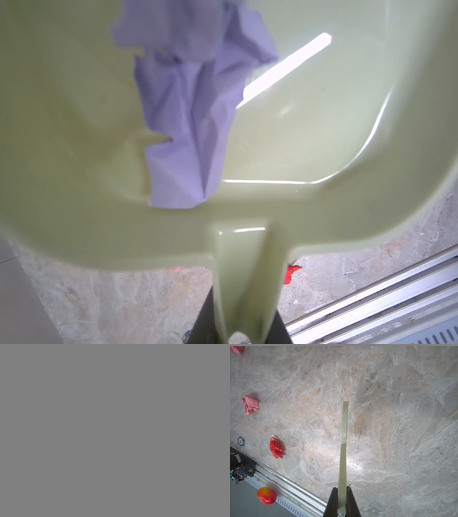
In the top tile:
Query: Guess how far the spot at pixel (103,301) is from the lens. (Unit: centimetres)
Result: The depth is 36 cm.
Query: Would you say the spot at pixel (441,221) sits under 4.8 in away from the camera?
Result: no
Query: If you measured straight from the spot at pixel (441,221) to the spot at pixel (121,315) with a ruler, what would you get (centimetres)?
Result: approx 56 cm
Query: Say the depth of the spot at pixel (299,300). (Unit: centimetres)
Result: Close to 31 cm.
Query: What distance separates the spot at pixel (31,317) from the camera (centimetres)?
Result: Maybe 38 cm.
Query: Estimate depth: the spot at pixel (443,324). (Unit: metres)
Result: 0.28 m, roughly.
